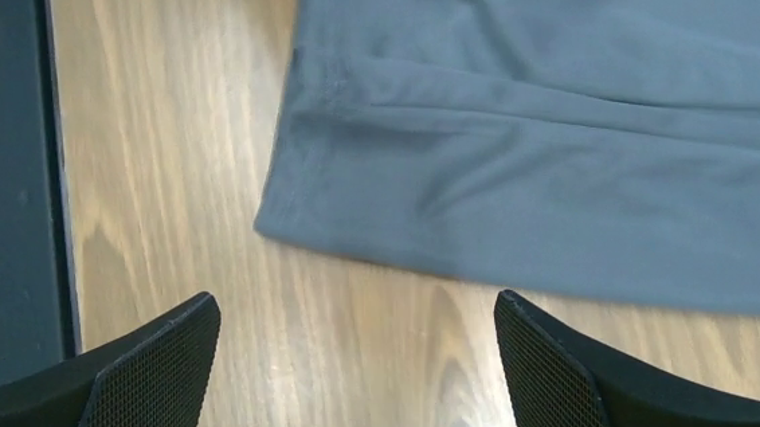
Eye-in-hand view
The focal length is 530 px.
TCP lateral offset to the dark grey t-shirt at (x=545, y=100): right by 9.0 cm
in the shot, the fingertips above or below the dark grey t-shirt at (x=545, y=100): below
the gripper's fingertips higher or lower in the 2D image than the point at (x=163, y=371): higher
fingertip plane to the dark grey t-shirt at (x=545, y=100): 13.3 cm
